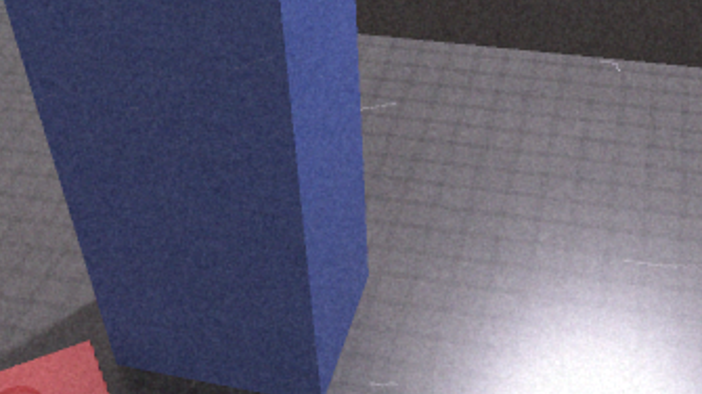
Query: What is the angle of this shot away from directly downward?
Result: about 49°
